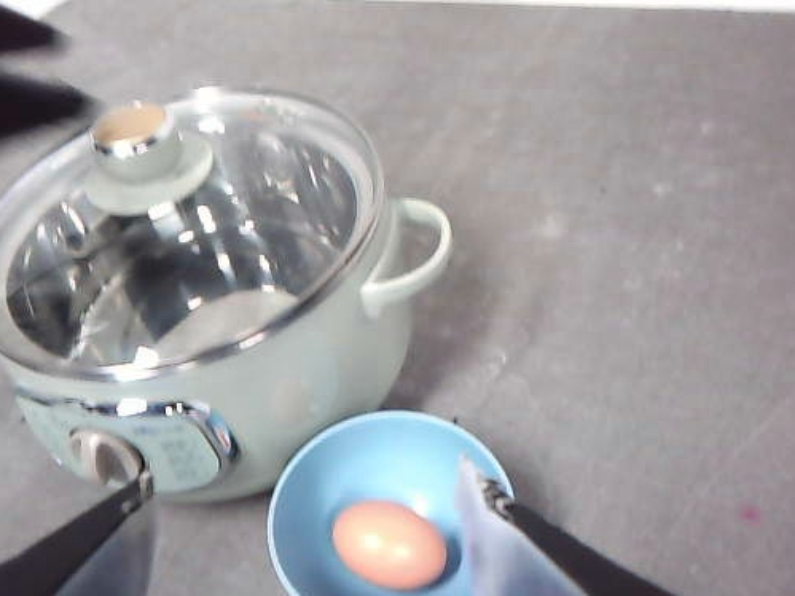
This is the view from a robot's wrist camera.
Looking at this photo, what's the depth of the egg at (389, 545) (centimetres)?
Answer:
35.7 cm or so.
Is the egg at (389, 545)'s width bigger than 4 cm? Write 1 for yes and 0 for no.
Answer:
1
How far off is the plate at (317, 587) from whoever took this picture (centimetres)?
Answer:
It's about 35.6 cm away.
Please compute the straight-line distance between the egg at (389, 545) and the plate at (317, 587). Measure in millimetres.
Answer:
I get 41 mm.
